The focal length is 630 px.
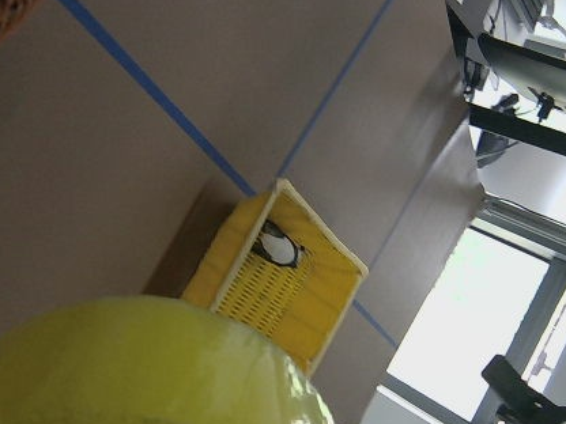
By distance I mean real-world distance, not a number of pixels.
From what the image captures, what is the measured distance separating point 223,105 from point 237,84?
0.96 inches

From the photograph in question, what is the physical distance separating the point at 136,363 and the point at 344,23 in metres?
0.64

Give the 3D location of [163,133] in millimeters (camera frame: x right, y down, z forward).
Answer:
(-104, -68, 551)

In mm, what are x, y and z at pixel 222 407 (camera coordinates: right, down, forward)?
(-12, 38, 123)

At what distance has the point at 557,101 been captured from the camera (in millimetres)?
1139

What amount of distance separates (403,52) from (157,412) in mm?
802

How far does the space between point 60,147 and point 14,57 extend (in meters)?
0.08

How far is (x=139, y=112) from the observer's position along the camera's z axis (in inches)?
20.37

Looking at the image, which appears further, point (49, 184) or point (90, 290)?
point (90, 290)

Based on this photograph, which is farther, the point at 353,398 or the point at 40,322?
the point at 353,398

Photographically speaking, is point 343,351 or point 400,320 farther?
point 400,320

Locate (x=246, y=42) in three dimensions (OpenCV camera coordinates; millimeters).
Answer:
(-34, -158, 590)

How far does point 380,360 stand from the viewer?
1346mm

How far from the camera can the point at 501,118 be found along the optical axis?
3.926ft

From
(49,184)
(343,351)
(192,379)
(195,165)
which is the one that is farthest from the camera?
(343,351)

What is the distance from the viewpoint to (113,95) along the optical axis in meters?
0.49

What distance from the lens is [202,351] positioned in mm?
139

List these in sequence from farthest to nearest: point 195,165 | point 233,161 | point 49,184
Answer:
point 233,161, point 195,165, point 49,184

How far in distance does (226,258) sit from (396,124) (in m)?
0.41

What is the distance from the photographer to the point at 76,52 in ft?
1.47

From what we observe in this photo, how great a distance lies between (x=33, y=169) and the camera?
18.00 inches

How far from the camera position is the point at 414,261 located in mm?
1255

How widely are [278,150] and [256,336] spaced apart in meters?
0.55
